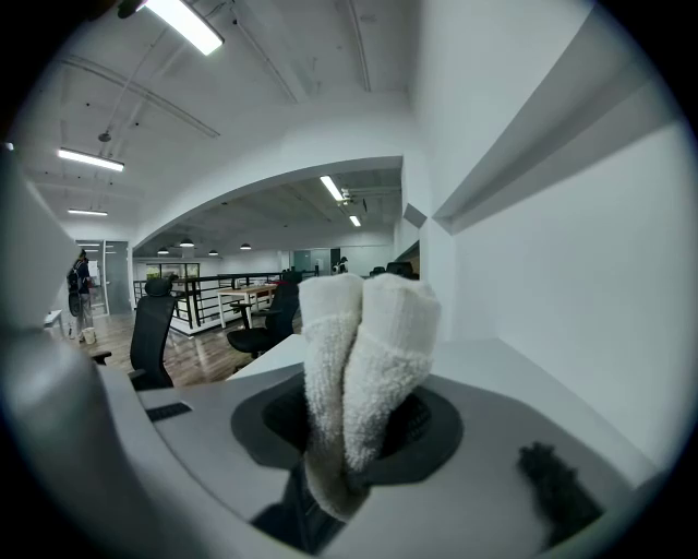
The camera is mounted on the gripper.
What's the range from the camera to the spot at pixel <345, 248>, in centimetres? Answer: The depth is 533.5 centimetres.
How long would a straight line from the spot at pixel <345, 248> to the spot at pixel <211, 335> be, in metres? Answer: Approximately 4.296 metres.
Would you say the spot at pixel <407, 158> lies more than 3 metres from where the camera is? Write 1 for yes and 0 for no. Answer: 0
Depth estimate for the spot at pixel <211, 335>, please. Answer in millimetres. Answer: Estimated at 2350 millimetres.
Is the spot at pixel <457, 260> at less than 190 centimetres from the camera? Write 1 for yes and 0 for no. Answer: 1
